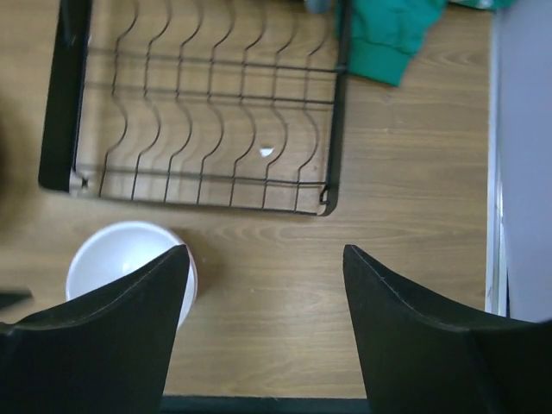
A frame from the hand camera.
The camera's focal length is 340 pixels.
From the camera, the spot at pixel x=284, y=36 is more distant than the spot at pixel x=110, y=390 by 31.4 cm.
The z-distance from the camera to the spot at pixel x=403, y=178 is 40.0 cm.
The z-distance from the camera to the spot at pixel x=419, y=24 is 36.0 cm.
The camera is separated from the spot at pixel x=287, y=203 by 39.5 cm.
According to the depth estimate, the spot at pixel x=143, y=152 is 38.9 cm from the camera.
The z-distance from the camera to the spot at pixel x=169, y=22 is 39.2 cm.
